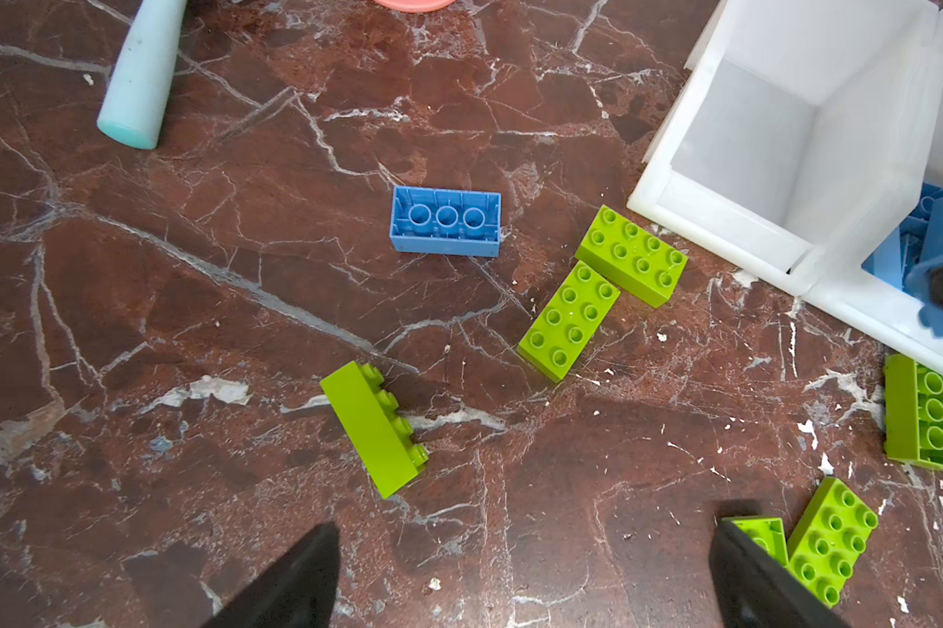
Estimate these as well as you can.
Tell me the sideways distance I'd have to cover to line up with the blue lego located at (440, 220). -> 4.8cm to the left
In the direction the gripper is pointing, how far off is the blue lego located at (440, 220)? -> around 18.6cm
From the tips of the fingers, how far forward along the approach axis is the green brick located at (393, 460)? -> around 8.5cm
Does the green brick located at (393, 460) lie on the left-hand or right-hand side of the gripper? -> left
How much should the hand move up or down, in its own frame, to line up with the blue lego located at (440, 220)? -> 3.1cm up
